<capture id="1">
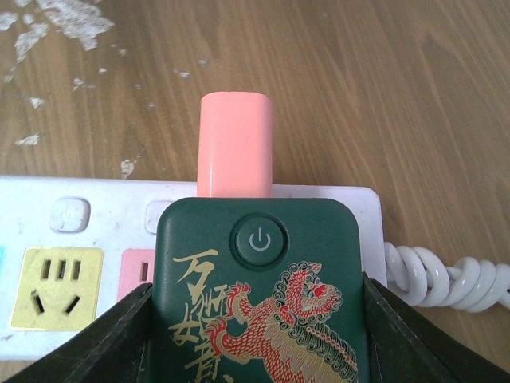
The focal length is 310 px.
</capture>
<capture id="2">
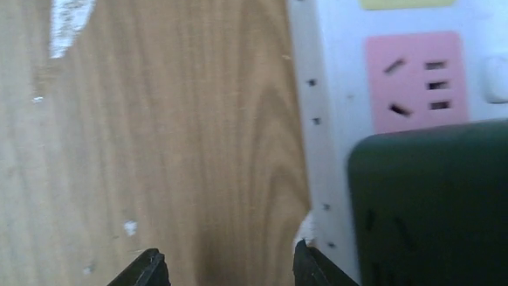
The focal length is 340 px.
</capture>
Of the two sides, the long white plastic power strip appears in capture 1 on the left.
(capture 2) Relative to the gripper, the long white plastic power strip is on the right.
